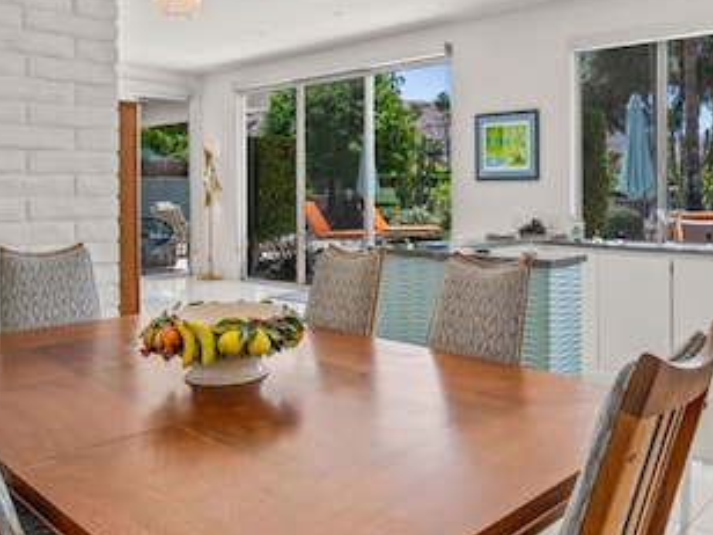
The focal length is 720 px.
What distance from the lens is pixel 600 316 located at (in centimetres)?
465

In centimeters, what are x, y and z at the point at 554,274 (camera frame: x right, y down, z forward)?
(105, 3, 374)

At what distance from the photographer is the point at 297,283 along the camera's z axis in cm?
850

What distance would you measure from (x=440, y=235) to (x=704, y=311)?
2.87 meters

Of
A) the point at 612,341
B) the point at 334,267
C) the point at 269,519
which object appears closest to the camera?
the point at 269,519

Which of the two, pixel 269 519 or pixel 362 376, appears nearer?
pixel 269 519

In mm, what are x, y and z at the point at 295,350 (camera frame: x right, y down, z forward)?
(-177, 246, 2312)

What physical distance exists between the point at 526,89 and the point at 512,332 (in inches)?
146

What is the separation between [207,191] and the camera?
9301 millimetres

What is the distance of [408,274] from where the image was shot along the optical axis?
14.6ft

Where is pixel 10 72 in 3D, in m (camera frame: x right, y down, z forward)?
(-1.41, -0.81, 3.10)

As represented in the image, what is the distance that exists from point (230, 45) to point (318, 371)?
594 centimetres

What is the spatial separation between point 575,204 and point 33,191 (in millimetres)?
3629

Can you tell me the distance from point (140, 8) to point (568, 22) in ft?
11.1

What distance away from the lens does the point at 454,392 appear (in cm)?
180

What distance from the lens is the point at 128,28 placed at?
258 inches

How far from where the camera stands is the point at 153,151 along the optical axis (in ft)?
31.6

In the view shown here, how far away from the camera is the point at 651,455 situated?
1008mm

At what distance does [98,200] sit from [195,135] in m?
6.21

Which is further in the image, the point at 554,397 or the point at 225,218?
the point at 225,218

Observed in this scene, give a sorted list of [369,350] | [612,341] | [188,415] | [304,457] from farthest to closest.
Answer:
[612,341], [369,350], [188,415], [304,457]

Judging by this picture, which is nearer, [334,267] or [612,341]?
[334,267]

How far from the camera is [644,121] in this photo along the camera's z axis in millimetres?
4852
